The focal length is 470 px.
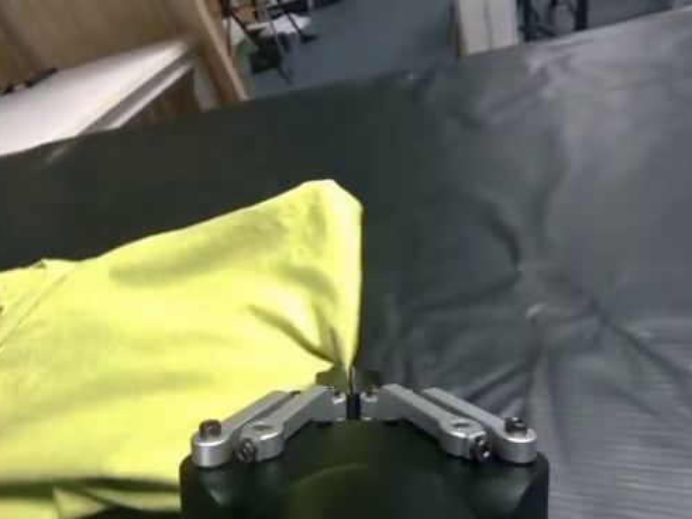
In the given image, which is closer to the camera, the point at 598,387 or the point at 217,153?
the point at 598,387

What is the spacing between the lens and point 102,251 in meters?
0.392

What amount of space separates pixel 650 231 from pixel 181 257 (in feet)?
0.875

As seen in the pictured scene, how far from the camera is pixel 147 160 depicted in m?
0.523

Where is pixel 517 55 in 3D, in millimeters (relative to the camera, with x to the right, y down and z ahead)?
(152, -181, 421)

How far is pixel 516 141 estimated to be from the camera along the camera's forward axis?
32.3 centimetres

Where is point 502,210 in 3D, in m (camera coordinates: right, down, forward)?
(0.091, -0.028, 0.277)

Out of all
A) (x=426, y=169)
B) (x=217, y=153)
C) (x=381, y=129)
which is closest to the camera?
(x=426, y=169)

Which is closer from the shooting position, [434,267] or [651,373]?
[651,373]

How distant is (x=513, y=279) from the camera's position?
0.236 meters

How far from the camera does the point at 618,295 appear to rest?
0.210 m

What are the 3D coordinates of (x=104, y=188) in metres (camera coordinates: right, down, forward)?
(-0.266, -0.078, 0.500)

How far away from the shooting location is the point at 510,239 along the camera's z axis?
25.8 centimetres

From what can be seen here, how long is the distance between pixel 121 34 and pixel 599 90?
1.556 m

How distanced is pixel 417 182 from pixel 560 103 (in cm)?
11.9

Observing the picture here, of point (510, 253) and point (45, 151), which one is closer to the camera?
point (510, 253)

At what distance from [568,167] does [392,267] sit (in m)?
0.123

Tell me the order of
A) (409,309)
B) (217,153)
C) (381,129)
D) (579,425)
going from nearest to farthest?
(579,425), (409,309), (381,129), (217,153)

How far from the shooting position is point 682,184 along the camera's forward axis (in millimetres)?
248

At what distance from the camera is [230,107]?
1.852 feet

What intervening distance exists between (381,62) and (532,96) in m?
2.600

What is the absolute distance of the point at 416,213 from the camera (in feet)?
0.990

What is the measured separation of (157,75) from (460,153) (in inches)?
34.12
